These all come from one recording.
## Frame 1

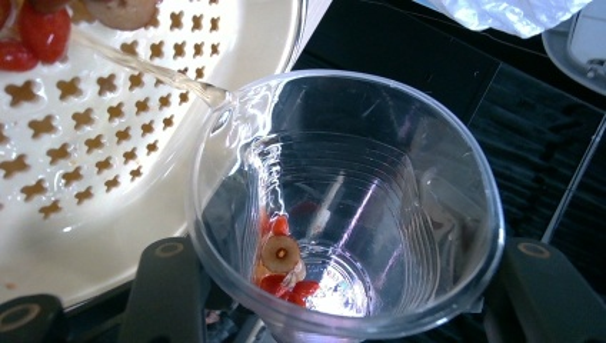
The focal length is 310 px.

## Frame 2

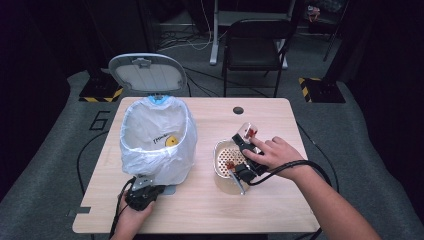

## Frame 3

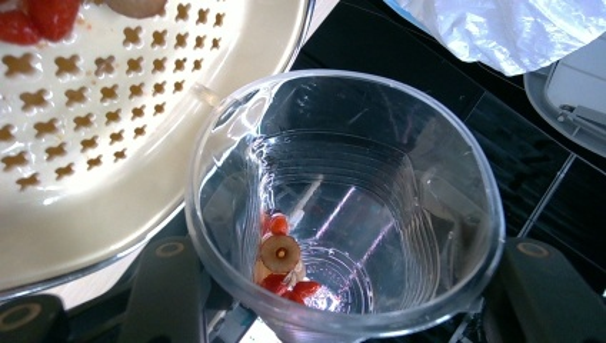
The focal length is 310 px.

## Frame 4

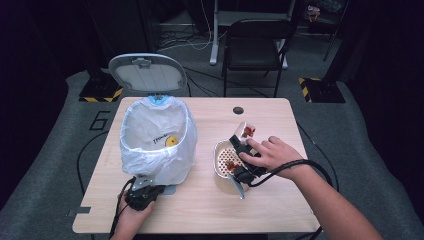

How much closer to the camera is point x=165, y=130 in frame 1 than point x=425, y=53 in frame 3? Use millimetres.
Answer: 1380 millimetres
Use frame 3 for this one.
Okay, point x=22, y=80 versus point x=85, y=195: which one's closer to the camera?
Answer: Point x=22, y=80
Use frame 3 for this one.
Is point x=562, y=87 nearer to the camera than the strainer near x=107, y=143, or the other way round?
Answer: The strainer near x=107, y=143
